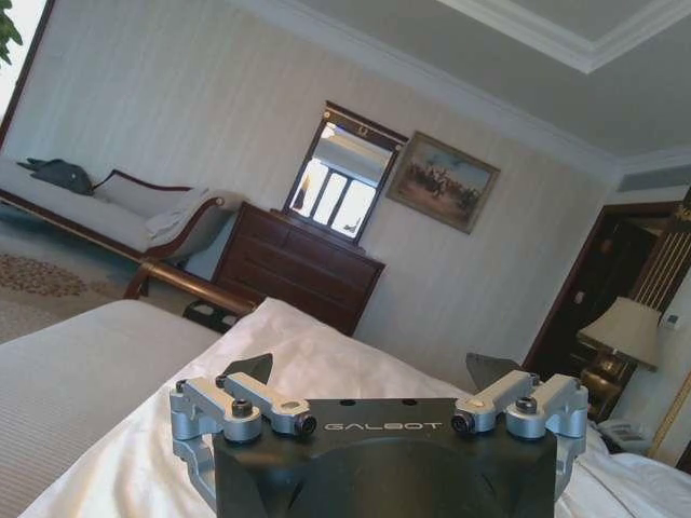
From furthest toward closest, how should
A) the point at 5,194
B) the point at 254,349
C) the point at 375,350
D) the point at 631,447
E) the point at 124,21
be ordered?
the point at 124,21 → the point at 5,194 → the point at 631,447 → the point at 375,350 → the point at 254,349

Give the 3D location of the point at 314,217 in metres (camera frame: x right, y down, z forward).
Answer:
(-0.279, -0.402, 3.596)

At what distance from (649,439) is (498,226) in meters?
1.93

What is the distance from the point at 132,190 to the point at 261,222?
1.20 m

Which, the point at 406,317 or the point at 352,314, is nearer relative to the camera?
the point at 352,314

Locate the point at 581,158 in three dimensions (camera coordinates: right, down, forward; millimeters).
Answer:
(2002, -921, 3638)

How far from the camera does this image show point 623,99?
2.73 metres

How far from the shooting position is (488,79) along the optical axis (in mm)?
3221

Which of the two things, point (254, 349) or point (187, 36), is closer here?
point (254, 349)

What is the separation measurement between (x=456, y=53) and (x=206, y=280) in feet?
8.61

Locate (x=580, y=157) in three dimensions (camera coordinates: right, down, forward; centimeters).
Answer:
(199.2, -93.0, 363.7)

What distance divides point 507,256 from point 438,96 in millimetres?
1481

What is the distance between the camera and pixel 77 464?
604 millimetres

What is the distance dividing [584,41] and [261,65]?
2.34 m

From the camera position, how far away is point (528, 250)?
3704 millimetres

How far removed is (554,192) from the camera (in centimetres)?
366.1

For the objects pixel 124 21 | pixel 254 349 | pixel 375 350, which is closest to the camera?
pixel 254 349

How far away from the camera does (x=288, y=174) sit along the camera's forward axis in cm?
357.3

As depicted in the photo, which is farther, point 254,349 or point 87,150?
point 87,150

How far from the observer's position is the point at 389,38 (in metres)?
3.25

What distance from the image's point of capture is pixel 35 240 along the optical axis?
116.00 inches

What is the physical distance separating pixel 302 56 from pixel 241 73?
0.52 metres

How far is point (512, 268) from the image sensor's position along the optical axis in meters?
3.71
